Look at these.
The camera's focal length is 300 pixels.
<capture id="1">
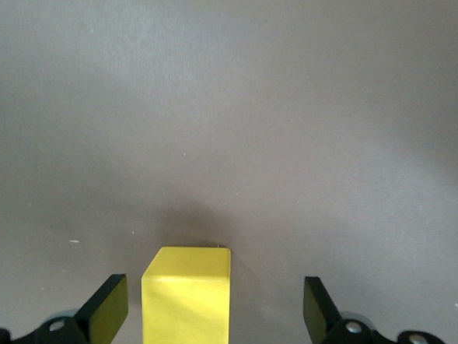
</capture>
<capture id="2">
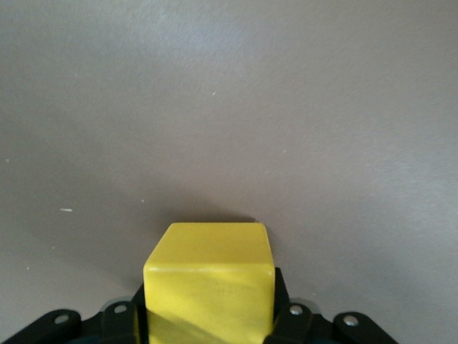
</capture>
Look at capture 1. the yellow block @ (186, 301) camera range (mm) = 164
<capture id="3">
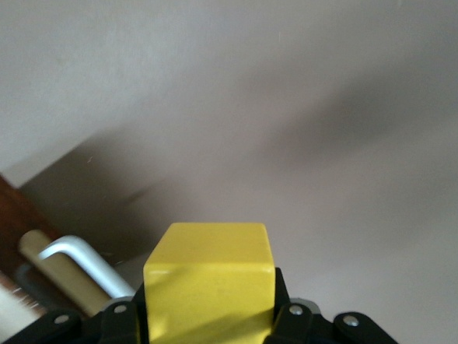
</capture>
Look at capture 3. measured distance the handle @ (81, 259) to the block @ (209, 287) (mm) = 232
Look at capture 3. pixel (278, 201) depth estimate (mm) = 406
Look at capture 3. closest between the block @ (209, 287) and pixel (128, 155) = block @ (209, 287)
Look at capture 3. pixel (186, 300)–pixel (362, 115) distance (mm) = 317
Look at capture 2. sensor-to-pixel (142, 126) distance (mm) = 151
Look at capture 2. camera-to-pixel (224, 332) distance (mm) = 116
